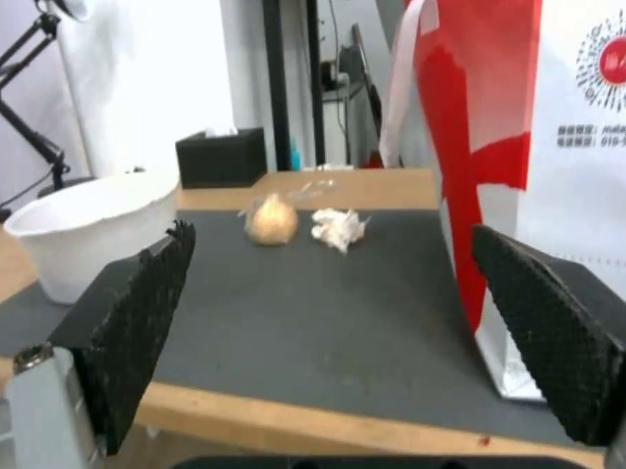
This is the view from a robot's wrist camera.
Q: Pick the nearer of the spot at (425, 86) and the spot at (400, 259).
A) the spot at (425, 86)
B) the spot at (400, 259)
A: A)
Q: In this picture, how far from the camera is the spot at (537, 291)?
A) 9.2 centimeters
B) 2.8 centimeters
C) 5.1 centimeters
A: A)
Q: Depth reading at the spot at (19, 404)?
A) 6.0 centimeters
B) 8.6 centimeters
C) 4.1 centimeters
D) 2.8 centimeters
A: A)
